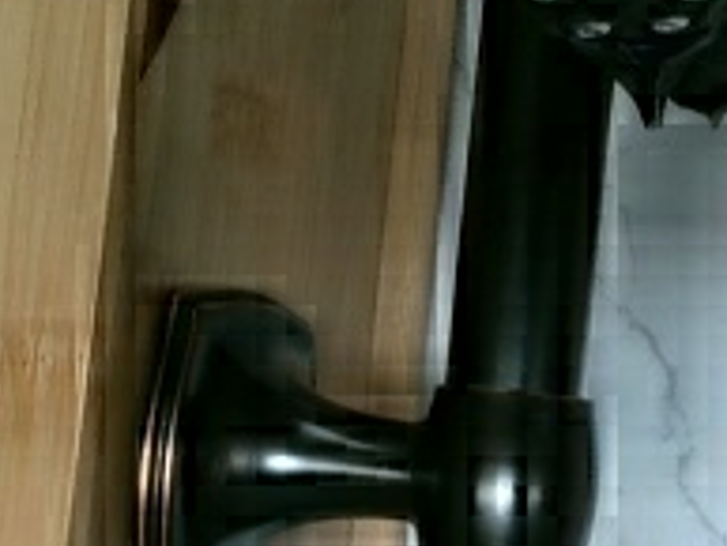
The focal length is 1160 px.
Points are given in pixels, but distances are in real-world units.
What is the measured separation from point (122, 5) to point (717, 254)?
128 millimetres

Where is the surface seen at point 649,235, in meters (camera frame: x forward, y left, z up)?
(0.230, -0.057, 0.008)

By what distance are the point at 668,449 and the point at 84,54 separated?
136mm

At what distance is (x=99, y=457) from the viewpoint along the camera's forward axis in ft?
0.479

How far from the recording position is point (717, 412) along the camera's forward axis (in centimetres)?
22.1

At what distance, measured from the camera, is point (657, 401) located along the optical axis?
22.6cm

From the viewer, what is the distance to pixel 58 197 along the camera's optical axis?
0.486ft

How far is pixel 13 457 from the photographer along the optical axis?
14.5cm

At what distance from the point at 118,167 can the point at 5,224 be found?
1.7cm

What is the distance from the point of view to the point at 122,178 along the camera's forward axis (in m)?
0.148

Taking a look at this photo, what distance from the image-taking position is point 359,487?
147 millimetres

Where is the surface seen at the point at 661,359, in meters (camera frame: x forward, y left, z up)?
(0.227, -0.059, -0.017)

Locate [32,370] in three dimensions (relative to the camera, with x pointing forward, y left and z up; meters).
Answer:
(0.146, 0.041, -0.012)

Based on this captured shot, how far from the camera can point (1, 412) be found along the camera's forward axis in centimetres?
14.7

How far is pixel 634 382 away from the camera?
22.9 centimetres
